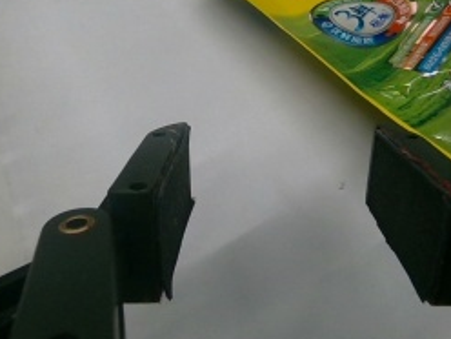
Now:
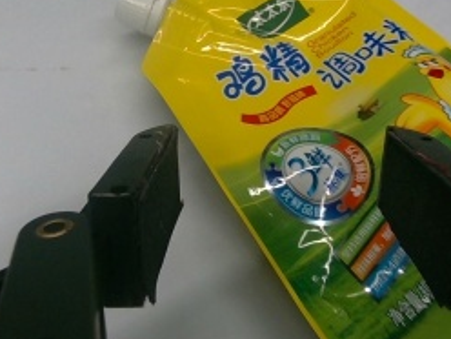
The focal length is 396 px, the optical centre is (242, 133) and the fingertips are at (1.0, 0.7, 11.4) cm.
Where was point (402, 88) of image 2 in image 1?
out of view
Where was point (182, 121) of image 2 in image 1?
out of view
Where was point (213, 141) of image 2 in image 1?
[266, 6]
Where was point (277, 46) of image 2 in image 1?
out of view
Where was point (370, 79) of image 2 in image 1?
out of view
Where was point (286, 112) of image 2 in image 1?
out of view
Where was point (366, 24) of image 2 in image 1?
out of view
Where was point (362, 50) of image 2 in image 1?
out of view
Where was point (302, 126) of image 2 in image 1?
out of view
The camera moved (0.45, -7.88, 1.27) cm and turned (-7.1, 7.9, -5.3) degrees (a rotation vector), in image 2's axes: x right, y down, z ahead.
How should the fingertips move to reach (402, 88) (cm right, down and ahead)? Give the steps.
Match in image 1: out of view, so can't triangulate
Depth ≈ 16.3 cm
Right of the camera = (x − centre x) × depth ÷ focal length = (402 − 242) × 16.3 ÷ 396 = 6.6 cm
Down from the camera = (y − centre y) × depth ÷ focal length = (88 − 133) × 16.3 ÷ 396 = -1.9 cm
From the fingertips = (right, down, depth) − fingertips = (6.6, -1.9, 16.3) − (1.0, 0.7, 11.4) = (5.6, -2.6, 4.9) cm
Between the fingers? no
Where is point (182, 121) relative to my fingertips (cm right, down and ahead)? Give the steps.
Match in image 1: out of view, so can't triangulate
Depth ≈ 15.6 cm
Right of the camera = (x − centre x) × depth ÷ focal length = (182 − 242) × 15.6 ÷ 396 = -2.4 cm
Down from the camera = (y − centre y) × depth ÷ focal length = (121 − 133) × 15.6 ÷ 396 = -0.5 cm
From the fingertips = (right, down, depth) − fingertips = (-2.4, -0.5, 15.6) − (1.0, 0.7, 11.4) = (-3.4, -1.2, 4.2) cm
Between the fingers? no
